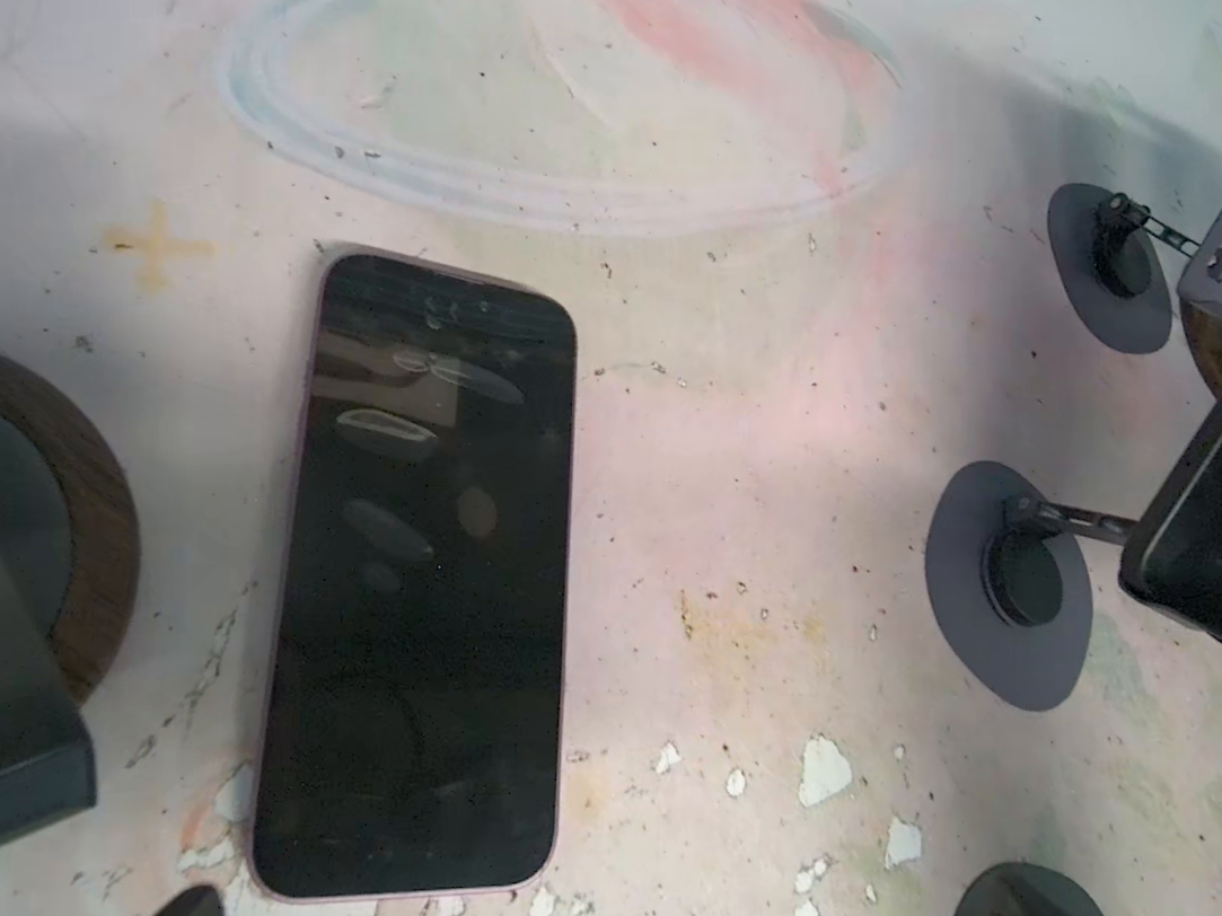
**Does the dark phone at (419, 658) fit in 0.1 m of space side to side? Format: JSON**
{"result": true}

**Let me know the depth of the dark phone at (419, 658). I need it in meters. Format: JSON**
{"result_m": 0.188}

